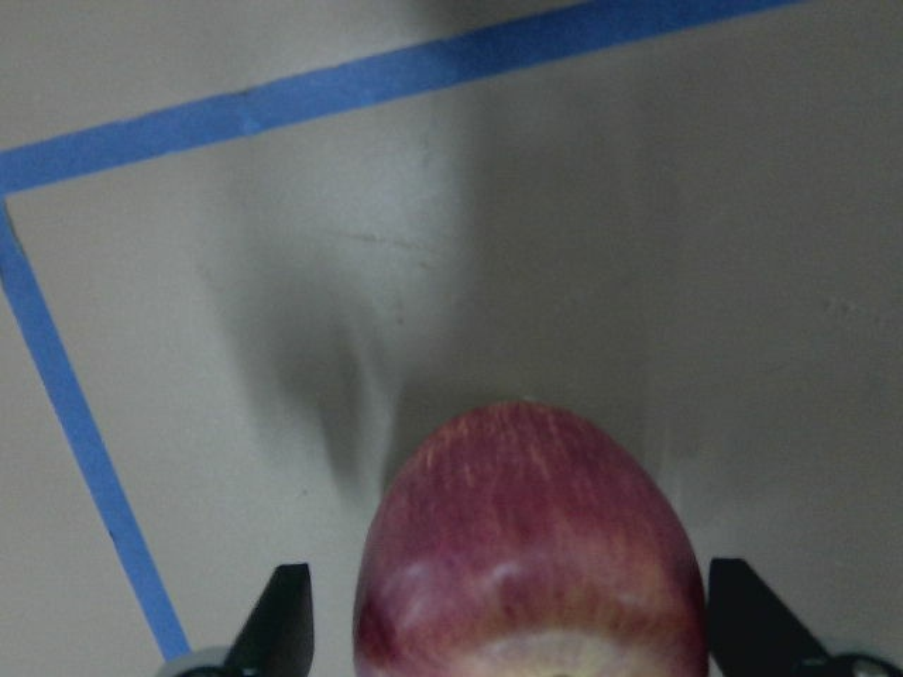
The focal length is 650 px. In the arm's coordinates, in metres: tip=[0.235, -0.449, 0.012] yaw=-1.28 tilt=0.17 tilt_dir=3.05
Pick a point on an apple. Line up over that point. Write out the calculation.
Apple: pixel (528, 553)
Where the gripper would land: (505, 534)
Error right in the image ≈ 0.004 m
Error up in the image ≈ 0.030 m, after correcting for the viewing angle (in raw pixels, the point is below the landing spot)
Image right, in the arm's axes = (cos(yaw), sin(yaw)) = (cos(-1.28), sin(-1.28)) = (0.287, -0.958)
Image up, in the arm's axes = (-sin(yaw), cos(yaw)) = (0.958, 0.287)
Move = error right × image right + error up × image up = 0.004 × (0.287, -0.958) + 0.030 × (0.958, 0.287) = (0.030, 0.005) m
New position = tip + move = (0.235, -0.449) + (0.030, 0.005) = (0.265, -0.444) m
Distance to move = √(0.030² + 0.005²) = 0.030 m
Lined up already (within 0.02 m)? 0.030 ≥ 0.02, so no
